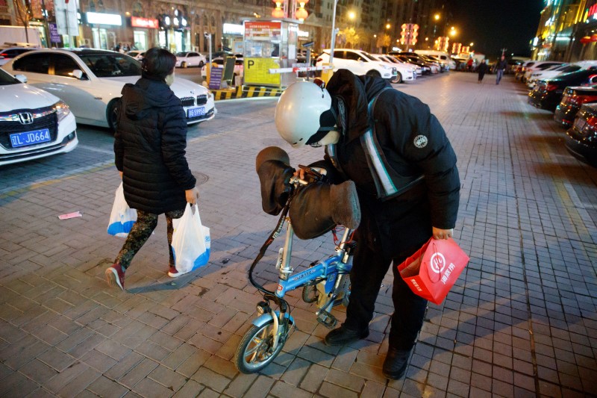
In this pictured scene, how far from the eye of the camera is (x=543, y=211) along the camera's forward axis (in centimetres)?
549

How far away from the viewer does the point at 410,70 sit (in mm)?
25016

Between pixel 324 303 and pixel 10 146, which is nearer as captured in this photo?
pixel 324 303

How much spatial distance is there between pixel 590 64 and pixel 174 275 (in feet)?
66.6

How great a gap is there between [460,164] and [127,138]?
632 cm

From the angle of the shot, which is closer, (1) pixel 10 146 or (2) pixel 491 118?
(1) pixel 10 146

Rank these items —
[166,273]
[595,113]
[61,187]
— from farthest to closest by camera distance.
[595,113]
[61,187]
[166,273]

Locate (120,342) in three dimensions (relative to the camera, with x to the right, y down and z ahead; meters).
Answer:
(-1.27, 1.02, 2.80)

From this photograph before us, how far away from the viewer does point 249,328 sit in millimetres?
2354

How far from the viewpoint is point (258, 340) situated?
2482 millimetres

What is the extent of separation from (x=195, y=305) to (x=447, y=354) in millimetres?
1979

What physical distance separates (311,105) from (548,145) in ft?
32.3

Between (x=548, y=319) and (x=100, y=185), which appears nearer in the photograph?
(x=548, y=319)

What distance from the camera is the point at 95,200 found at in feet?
16.9

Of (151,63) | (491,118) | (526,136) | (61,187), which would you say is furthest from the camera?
(491,118)

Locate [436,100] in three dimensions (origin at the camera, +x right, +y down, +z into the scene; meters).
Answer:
(6.06, -4.31, 17.17)

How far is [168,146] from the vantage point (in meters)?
2.96

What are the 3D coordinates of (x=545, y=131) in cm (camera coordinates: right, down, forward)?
(713, -193, 1130)

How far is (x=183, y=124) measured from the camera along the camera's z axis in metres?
3.06

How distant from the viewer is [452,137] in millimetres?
9891

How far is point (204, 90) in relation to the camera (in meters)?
9.03

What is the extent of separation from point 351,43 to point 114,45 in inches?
1831

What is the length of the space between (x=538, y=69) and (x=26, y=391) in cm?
3200
